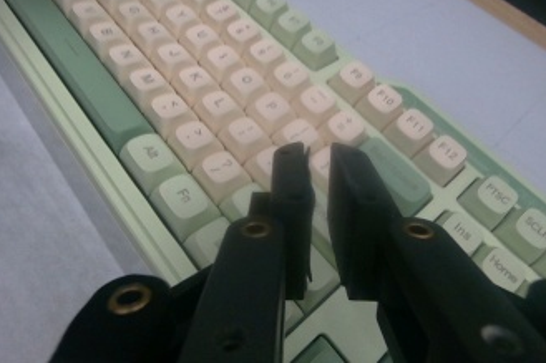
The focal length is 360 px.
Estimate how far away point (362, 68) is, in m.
0.18
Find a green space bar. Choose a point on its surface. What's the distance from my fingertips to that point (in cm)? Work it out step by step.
Where the fingertips would meet: at (316, 185), depth: about 11.2 cm
Green space bar: at (117, 118), depth: about 14.7 cm
Forward = object depth - fingertip depth = 14.7 - 11.2 = 3.5 cm
Right of the fingertips: about -7.8 cm
Down from the fingertips: about -2.5 cm
Total distance = sqrt(forward^2 + right^2 + down^2) = sqrt(3.5^2 + (-7.8)^2 + (-2.5)^2) = 8.9 cm
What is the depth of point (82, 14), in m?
0.17
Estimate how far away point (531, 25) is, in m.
0.37
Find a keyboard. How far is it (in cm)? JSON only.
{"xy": [186, 75], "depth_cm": 16.5}
